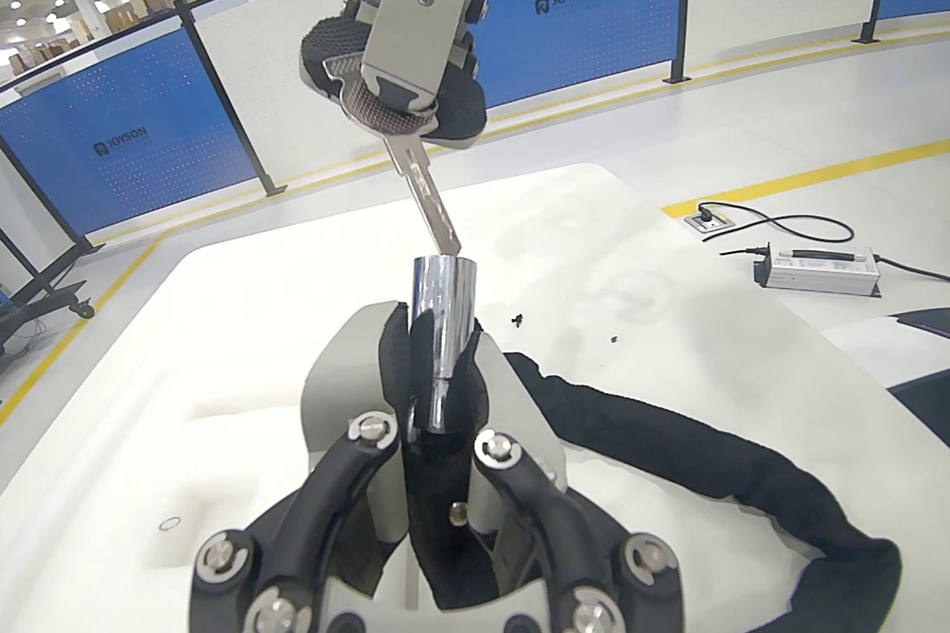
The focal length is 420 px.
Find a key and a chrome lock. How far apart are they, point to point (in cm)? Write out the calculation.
Key: at (428, 195), depth ≈ 13.1 cm
Chrome lock: at (439, 312), depth ≈ 12.2 cm
Difference across the image ≈ 3.8 cm
Depth difference = 13.1 - 12.2 = 0.9 cm
Total distance = √(difference across the image² + depth difference²) = √(3.8² + 0.9²) = 3.9 cm
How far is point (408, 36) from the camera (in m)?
0.106
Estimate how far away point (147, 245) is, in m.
2.811
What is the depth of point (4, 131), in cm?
249.5
